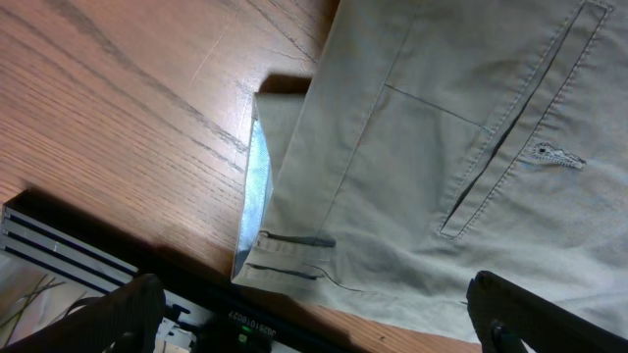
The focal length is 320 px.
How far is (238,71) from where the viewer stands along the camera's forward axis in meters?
0.18

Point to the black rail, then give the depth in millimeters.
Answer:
(58, 240), 243 millimeters

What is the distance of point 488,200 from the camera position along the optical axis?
0.20 metres

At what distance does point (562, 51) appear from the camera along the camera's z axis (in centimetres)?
16.4

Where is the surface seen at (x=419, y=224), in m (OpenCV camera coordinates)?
(0.071, 0.032, 0.219)

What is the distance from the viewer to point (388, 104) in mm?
183

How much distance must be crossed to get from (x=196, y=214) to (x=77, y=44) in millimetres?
130

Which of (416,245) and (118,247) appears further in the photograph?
(118,247)

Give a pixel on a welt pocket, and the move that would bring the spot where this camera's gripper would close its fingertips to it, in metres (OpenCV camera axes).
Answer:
(511, 147), offset (0.118, -0.052, 0.094)

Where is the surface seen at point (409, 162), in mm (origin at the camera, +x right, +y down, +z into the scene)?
(58, -9, 199)

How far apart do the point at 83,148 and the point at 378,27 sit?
21.0cm

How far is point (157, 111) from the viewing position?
0.660ft

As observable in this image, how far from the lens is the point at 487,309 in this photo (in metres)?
0.09

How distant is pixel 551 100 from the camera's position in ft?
0.58

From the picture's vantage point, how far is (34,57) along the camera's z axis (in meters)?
0.19

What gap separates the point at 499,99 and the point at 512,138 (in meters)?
0.03

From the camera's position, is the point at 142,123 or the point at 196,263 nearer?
the point at 142,123

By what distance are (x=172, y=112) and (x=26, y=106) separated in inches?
3.92

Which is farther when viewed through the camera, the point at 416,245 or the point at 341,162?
the point at 416,245
